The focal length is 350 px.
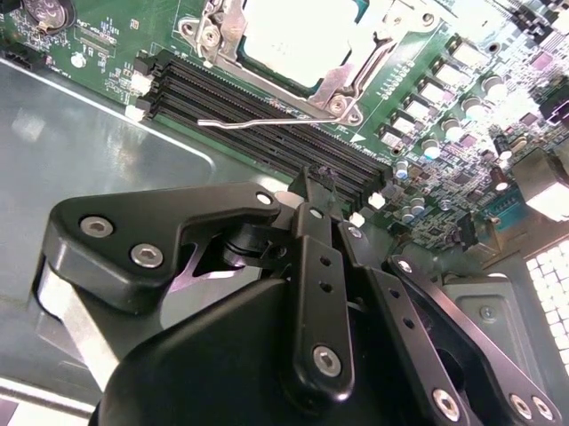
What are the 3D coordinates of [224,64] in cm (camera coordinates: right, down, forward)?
(-3.0, -7.3, 17.5)

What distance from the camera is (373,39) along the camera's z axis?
153mm

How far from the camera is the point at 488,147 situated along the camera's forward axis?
0.187 metres

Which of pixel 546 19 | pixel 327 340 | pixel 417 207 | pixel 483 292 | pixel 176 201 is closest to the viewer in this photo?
pixel 327 340

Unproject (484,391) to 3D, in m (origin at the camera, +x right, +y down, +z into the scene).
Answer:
(0.049, 0.044, 0.085)

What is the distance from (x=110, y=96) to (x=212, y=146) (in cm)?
6.5

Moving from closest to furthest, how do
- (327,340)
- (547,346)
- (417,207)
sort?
(327,340) < (547,346) < (417,207)

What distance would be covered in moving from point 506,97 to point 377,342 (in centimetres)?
14.6

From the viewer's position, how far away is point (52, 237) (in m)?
0.070

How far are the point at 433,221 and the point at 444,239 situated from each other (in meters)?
0.020

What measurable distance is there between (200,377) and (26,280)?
116 millimetres

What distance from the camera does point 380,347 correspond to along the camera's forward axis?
0.081 metres

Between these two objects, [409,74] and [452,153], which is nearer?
[409,74]

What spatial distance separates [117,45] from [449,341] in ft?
0.655

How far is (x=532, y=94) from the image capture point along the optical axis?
16.3 centimetres

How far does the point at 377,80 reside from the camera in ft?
0.559

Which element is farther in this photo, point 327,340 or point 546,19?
point 546,19

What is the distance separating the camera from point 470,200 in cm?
21.4

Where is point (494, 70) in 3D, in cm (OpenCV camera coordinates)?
(9.6, -6.4, 15.8)

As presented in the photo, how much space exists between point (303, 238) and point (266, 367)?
4.2 centimetres

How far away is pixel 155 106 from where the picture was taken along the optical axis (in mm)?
191

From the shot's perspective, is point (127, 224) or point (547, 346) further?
point (547, 346)

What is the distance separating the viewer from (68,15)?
0.170 metres
